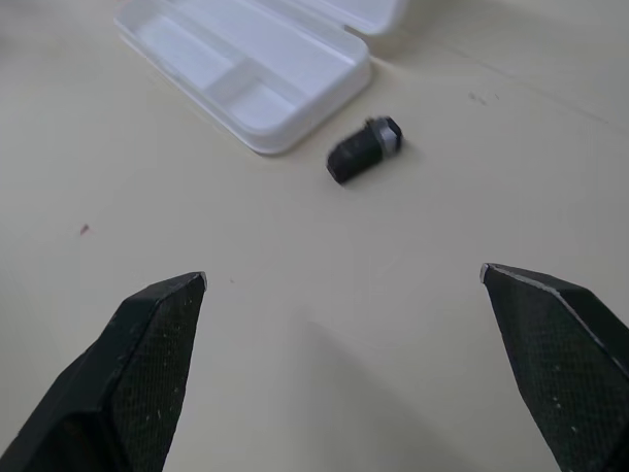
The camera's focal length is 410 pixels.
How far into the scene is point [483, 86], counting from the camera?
223 mm
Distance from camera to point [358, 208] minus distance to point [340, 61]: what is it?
-47 mm
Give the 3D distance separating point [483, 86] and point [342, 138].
82 mm
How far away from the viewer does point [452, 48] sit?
240 mm
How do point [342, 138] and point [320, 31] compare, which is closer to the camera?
point [342, 138]
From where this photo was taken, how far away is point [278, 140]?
224 mm
